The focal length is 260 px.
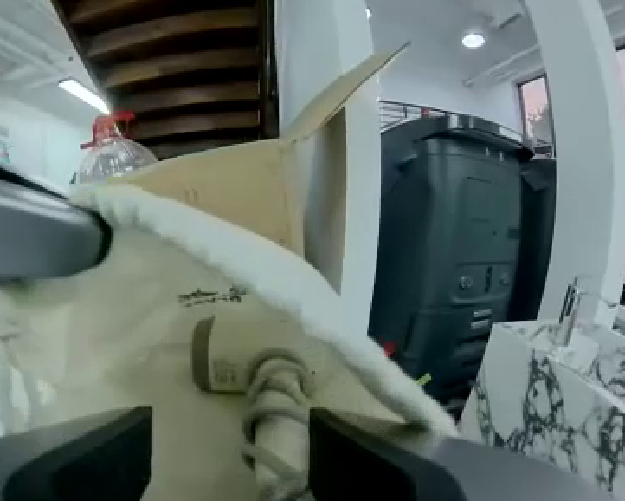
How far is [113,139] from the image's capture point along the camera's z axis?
21.14 inches

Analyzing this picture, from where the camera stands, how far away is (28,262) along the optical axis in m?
0.046

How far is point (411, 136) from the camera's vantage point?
0.815 meters

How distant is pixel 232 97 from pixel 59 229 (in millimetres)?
2139

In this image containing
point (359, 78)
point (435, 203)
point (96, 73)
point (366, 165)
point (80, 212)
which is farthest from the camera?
point (96, 73)

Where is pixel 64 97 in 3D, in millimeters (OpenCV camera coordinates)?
(-2942, -2158, 2165)

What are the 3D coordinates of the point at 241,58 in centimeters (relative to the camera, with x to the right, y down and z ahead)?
(-38.8, -132.2, 156.4)

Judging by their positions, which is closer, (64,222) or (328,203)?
(64,222)

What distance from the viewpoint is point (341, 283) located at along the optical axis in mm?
726

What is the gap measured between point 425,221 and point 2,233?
0.900 metres

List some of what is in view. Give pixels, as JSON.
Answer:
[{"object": "beige hair dryer", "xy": [231, 357]}]

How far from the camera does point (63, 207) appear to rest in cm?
5.6

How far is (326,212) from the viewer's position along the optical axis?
0.837 meters

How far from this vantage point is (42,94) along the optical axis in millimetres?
1761

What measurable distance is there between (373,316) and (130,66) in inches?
85.66

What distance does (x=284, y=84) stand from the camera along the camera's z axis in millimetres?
1773

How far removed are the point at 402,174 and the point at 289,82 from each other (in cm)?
111.6
